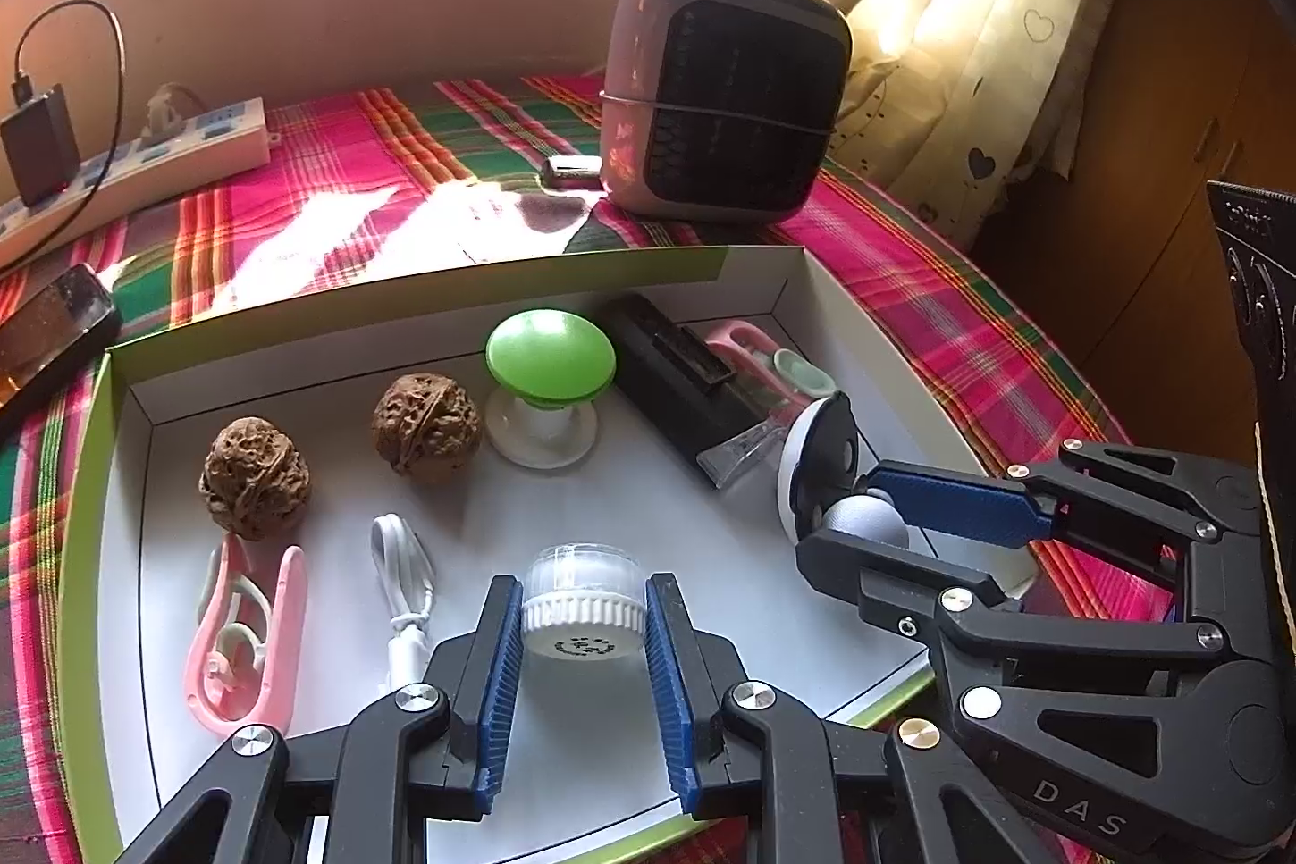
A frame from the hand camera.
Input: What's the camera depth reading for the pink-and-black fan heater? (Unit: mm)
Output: 194 mm
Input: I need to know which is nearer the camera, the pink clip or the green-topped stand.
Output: The pink clip
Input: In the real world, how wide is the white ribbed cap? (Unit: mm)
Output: 24 mm
